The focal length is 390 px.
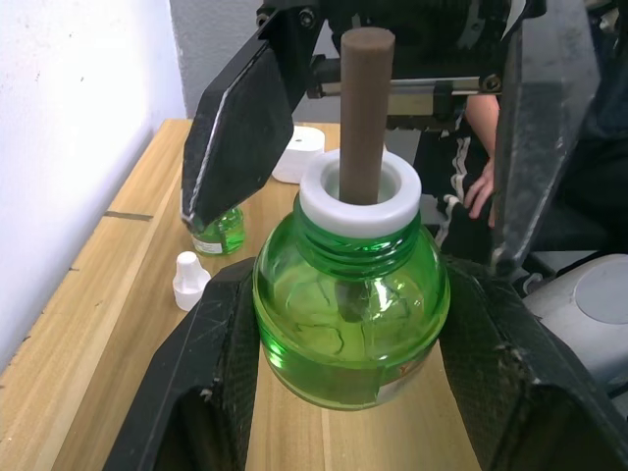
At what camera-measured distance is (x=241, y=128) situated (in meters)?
0.091

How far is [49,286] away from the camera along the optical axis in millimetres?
290

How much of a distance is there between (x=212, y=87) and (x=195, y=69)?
60.0 cm

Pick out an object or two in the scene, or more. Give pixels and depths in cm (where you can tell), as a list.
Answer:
- white collar (363, 221): 6.1 cm
- small white cap (185, 280): 26.1 cm
- brown wick (365, 108): 5.8 cm
- white heater (297, 154)

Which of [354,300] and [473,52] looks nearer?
[354,300]

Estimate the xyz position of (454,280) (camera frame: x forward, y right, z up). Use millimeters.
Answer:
(78, 29, -9)

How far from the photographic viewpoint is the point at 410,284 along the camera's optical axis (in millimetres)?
73

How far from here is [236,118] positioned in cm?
8.9

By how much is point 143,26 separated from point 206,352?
53.0cm

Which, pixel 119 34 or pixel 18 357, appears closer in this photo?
pixel 18 357

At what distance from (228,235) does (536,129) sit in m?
0.266

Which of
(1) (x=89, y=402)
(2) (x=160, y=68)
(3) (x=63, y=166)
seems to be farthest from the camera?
(2) (x=160, y=68)

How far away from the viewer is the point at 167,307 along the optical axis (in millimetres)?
275

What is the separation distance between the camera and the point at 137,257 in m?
0.312

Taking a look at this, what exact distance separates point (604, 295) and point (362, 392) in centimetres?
31.3

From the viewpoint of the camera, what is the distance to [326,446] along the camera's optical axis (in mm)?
203

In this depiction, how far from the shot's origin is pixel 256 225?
355 millimetres

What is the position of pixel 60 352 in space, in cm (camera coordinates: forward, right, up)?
(24.4, -16.0, -7.5)
